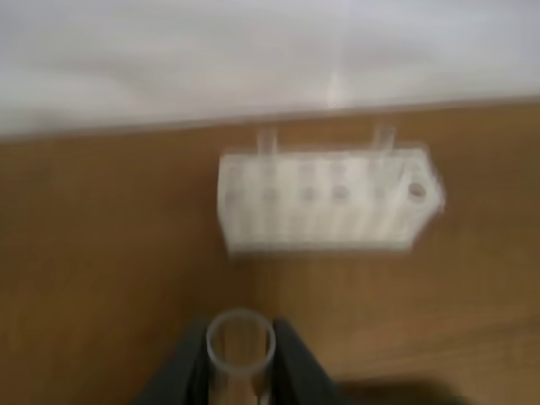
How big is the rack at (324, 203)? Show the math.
Physical size ≈ 18.9 cm
Edges: (217, 201), (443, 196)
Apparent size = √((443 - 217)² + (201 - 196)²) = 226 px
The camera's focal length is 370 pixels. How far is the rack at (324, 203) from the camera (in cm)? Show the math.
Depth = focal length · physical size / apparent size = 370 · 18.9 / 226 = 30.9 cm
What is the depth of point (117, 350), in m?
0.34
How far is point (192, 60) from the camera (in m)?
0.41
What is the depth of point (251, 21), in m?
0.37
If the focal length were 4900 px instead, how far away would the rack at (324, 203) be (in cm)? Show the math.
Depth = focal length · physical size / apparent size = 4900 · 18.9 / 226 = 409.8 cm
